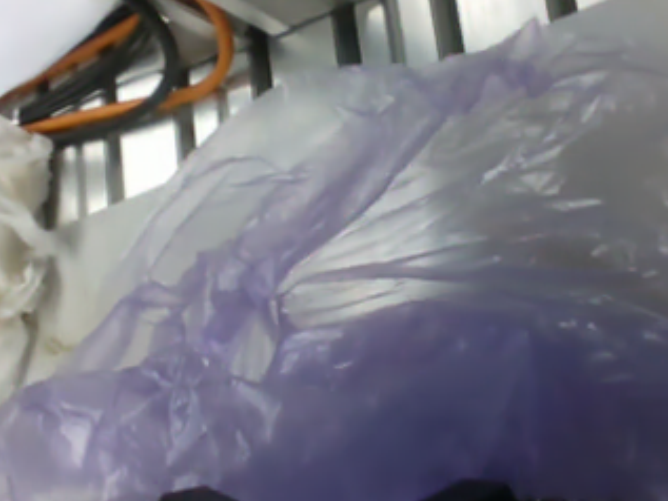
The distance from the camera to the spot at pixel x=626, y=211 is 0.238 m.
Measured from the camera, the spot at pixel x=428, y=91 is 0.261 m away.
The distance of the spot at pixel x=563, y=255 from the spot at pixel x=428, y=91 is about 0.060 m.
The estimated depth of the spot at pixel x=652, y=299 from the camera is 0.229 m.
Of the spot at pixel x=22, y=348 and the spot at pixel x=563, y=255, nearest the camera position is the spot at pixel x=563, y=255.
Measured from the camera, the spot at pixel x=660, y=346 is 0.224 m away.
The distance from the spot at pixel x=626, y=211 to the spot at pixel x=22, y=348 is 0.271 m.
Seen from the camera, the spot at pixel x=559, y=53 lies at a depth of 0.256 m.
